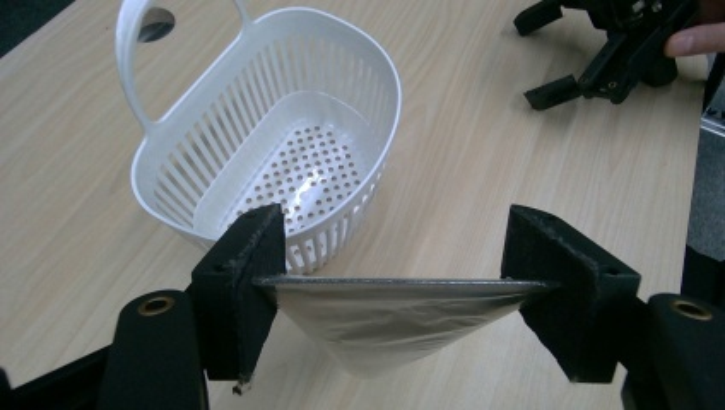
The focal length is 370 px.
> Camera distance of the spot at pixel [573, 335] in inches?
Looks like 2.8 in.
> Camera-wise, the spot at pixel [407, 373] or the spot at pixel [60, 103], which is closer?
The spot at pixel [407, 373], by the look of it.
> 15 in — is the spot at pixel [82, 316] closer than that to the camera? Write 1 for yes and 0 for no.
1
> Report the depth value at the spot at pixel [38, 226]. Report lengths in inches.
The camera is 10.7 in from the spot at pixel [38, 226].
